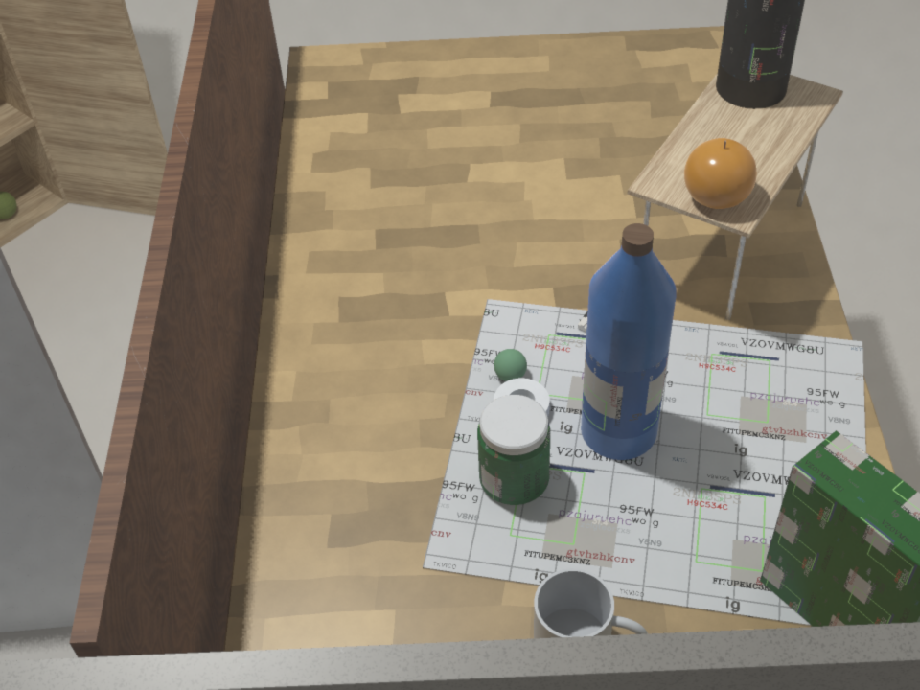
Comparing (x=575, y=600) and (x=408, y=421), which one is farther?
(x=408, y=421)

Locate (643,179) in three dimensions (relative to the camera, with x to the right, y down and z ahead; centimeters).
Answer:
(21.5, -19.4, 144.0)

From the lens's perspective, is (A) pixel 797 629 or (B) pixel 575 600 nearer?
(A) pixel 797 629

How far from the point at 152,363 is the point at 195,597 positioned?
267mm

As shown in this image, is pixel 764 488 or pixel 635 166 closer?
pixel 764 488

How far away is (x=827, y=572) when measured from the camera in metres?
1.172

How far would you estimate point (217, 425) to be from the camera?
4.515 feet

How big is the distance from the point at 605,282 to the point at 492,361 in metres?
0.304

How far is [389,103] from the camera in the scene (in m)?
1.839

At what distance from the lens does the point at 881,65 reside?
334.7cm

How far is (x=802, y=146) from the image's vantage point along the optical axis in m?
1.469

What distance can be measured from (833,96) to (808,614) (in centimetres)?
66.0

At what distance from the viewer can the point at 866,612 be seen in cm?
115.5

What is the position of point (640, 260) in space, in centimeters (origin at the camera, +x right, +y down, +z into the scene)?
(17.5, -8.2, 119.1)

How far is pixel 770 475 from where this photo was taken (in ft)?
4.491

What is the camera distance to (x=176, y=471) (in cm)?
118.4

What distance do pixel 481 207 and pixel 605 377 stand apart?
1.520 feet
